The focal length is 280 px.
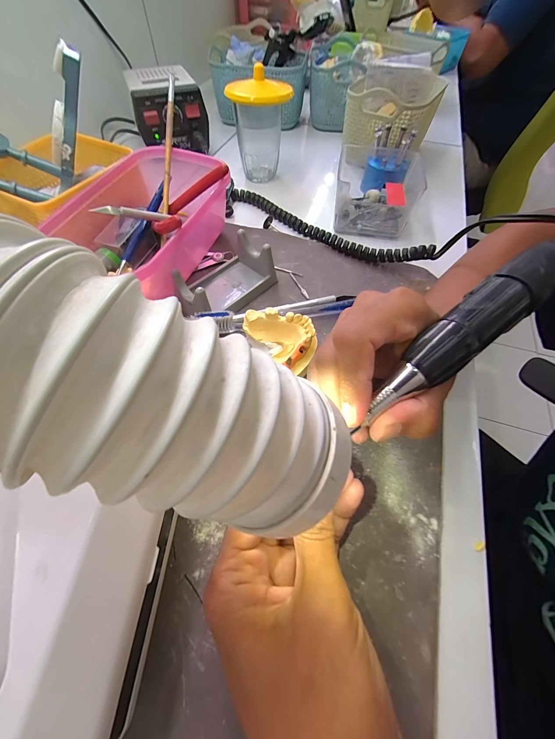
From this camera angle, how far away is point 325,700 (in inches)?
3.52

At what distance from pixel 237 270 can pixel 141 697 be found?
31.7 centimetres

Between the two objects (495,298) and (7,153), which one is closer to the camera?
(495,298)

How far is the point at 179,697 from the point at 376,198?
0.491 m

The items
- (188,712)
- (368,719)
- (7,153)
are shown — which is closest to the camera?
(368,719)

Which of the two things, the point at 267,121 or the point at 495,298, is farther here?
the point at 267,121

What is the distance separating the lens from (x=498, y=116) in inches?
34.45

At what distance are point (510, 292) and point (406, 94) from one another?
433 mm

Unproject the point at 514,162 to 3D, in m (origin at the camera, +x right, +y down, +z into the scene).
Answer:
(0.800, -0.699, 0.952)

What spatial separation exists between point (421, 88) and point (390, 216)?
0.645 feet

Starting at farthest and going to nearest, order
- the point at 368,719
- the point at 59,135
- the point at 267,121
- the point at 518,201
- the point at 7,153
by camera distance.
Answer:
the point at 518,201
the point at 267,121
the point at 7,153
the point at 59,135
the point at 368,719

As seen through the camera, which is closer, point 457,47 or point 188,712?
point 188,712

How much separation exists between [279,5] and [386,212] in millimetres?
785

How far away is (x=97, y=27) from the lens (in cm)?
42.0

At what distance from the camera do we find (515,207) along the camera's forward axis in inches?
43.57

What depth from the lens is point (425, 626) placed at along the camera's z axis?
0.513 feet

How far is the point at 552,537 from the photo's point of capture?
234 millimetres

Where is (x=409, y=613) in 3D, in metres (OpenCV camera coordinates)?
(0.075, 0.138, 0.160)

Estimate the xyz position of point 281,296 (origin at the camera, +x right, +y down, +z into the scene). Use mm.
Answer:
(4, -76, 293)

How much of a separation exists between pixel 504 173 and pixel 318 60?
83.6 centimetres

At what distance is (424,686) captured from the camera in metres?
0.144

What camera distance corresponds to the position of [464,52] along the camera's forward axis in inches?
28.50

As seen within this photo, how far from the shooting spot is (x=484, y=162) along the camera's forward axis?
1.012 metres
